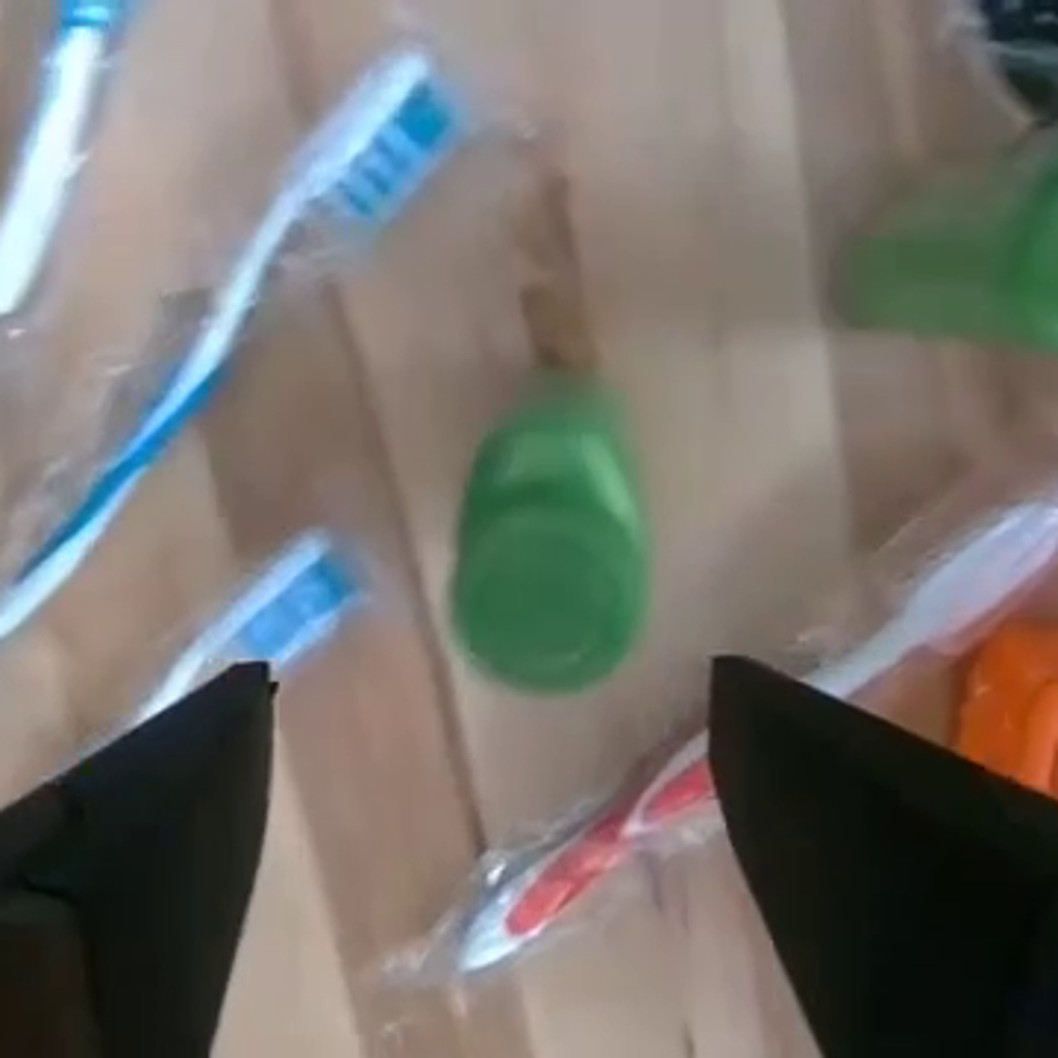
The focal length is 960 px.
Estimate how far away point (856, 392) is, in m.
0.186
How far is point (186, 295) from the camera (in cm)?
20.4
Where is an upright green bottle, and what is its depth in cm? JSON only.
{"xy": [548, 548], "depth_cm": 10.5}
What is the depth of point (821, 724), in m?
0.086
